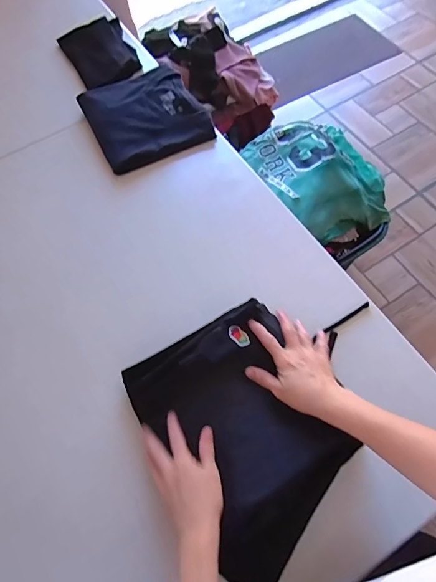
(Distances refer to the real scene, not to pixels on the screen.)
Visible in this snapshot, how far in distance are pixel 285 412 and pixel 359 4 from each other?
7.876 feet

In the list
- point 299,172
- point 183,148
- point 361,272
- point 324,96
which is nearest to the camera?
point 183,148

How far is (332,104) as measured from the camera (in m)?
1.76

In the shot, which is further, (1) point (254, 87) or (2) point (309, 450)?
(1) point (254, 87)

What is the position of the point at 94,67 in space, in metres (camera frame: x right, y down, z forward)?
(-0.281, -0.507, 0.838)

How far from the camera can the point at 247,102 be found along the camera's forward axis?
118.9cm

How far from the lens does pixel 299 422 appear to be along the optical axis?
1.552 ft

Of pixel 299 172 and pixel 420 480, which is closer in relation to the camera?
pixel 420 480

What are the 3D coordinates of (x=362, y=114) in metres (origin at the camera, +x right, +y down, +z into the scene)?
(0.683, -0.836, 1.745)

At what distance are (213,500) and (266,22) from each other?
2.61m

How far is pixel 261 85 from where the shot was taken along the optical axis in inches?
47.07

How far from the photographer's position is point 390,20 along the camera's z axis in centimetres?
195.9

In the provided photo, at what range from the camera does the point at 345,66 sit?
1.94 m

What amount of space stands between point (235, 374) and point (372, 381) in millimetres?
209

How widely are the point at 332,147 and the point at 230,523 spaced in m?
0.88

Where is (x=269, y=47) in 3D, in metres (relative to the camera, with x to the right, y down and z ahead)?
(0.271, -1.288, 1.947)

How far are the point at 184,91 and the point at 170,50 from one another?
0.46 metres

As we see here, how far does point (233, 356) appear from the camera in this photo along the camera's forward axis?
1.636ft

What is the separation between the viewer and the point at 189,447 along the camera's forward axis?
453 mm

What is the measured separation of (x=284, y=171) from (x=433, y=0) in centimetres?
195.6

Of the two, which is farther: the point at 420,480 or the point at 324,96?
the point at 324,96

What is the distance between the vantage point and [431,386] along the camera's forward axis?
0.53 m

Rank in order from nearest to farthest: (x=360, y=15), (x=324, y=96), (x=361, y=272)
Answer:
(x=361, y=272) → (x=324, y=96) → (x=360, y=15)
